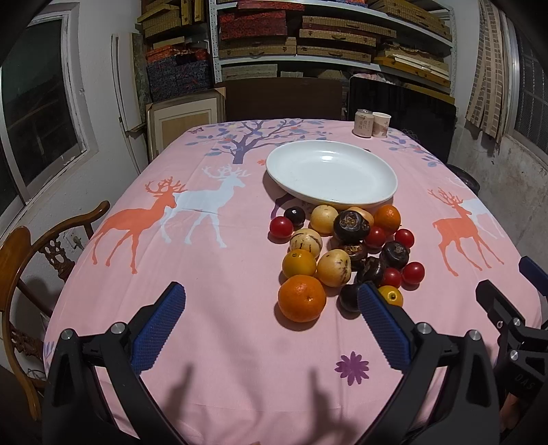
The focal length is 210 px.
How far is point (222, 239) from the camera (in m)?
0.289
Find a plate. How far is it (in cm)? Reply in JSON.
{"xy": [331, 175], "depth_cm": 40.7}
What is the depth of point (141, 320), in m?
0.069
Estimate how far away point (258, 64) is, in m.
1.174
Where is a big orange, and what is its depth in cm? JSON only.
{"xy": [301, 299], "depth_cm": 18.1}
